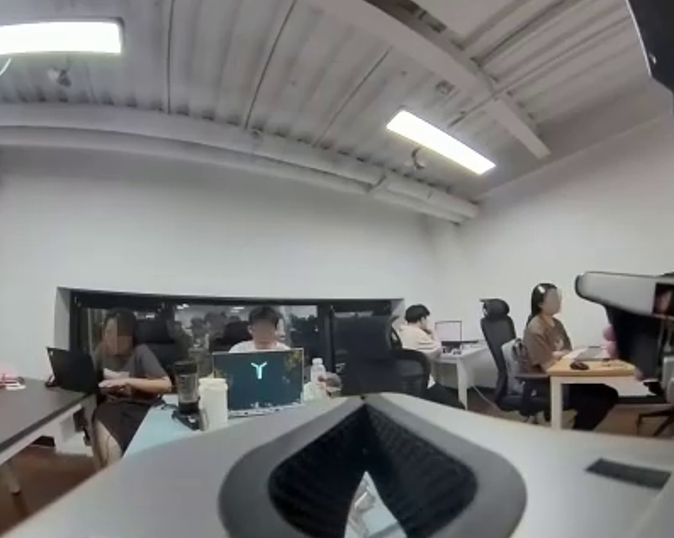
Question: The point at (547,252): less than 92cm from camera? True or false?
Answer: false

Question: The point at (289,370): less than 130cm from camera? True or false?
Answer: true

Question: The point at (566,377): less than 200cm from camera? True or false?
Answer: true

